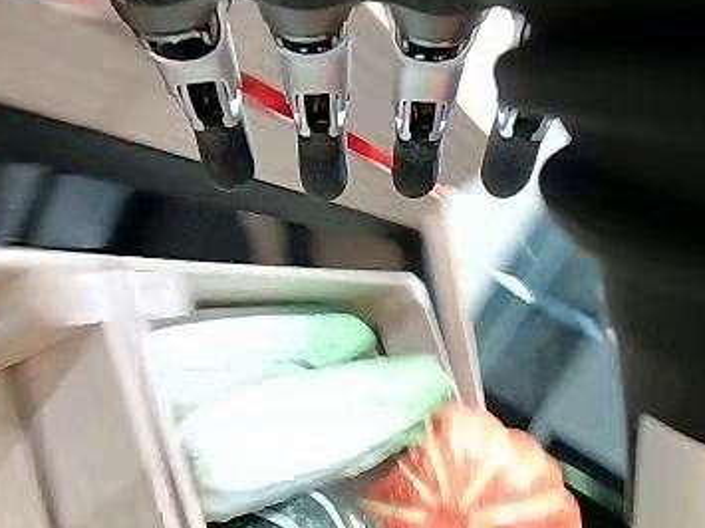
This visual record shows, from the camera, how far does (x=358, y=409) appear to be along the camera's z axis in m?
0.443

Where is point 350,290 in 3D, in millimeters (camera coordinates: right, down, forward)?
(-2, 23, 495)

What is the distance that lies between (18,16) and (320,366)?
0.296m

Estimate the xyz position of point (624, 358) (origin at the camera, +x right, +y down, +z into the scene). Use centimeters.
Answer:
(3.4, 1.2, 7.6)

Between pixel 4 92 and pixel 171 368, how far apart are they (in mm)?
164

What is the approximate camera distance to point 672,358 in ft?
0.229

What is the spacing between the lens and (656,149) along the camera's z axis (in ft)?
0.185

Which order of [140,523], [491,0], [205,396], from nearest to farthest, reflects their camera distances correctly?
[491,0]
[140,523]
[205,396]

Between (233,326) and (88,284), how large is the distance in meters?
0.125

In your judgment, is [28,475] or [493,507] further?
[493,507]

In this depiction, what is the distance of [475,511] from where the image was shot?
1.596ft

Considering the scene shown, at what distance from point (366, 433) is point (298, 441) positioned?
0.074 meters

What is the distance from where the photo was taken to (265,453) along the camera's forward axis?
13.86 inches

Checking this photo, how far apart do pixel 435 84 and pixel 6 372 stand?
0.903ft

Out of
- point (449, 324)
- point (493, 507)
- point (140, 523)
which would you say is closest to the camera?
point (140, 523)

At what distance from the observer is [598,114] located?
0.190 ft

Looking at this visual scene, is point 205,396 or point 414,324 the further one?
point 414,324

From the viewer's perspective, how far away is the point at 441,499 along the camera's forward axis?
1.620 feet

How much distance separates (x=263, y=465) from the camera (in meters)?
0.347

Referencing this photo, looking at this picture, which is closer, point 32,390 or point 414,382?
point 32,390

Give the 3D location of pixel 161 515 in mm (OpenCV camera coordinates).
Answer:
(-87, 115, 278)

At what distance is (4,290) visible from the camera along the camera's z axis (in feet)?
0.904

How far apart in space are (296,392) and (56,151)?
0.203 meters
